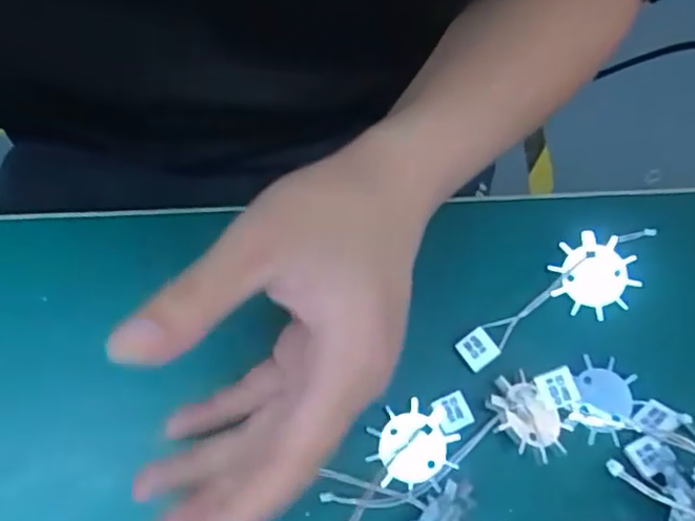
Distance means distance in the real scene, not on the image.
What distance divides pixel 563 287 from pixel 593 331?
0.025 meters

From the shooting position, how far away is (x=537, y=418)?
0.960ft

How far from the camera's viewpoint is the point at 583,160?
54.7 centimetres

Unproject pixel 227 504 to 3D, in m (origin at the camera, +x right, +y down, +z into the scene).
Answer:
(-0.040, 0.081, 0.220)

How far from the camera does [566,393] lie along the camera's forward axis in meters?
0.283

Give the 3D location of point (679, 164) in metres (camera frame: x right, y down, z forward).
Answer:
(0.245, -0.071, 0.488)

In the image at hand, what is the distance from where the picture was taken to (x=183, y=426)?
0.890ft

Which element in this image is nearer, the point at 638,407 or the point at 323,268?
the point at 323,268

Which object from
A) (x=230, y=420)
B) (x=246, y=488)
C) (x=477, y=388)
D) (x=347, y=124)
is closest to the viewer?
(x=246, y=488)

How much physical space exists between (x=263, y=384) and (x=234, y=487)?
0.061 m

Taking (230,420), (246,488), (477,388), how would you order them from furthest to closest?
1. (477,388)
2. (230,420)
3. (246,488)

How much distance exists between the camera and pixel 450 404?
0.994ft

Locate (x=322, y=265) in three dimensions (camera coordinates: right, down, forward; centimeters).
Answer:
(-0.9, 0.2, 23.6)

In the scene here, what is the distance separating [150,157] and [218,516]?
0.294 meters

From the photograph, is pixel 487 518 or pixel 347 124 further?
pixel 347 124

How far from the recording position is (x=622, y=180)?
20.69 inches

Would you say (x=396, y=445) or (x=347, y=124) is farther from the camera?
(x=347, y=124)

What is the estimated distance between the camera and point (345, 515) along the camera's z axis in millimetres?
287

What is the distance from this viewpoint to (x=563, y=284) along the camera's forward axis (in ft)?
1.045

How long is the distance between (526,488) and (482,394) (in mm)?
48

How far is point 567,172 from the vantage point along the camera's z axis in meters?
0.560

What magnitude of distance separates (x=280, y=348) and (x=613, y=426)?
0.157 meters

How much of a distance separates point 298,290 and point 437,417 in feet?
0.348
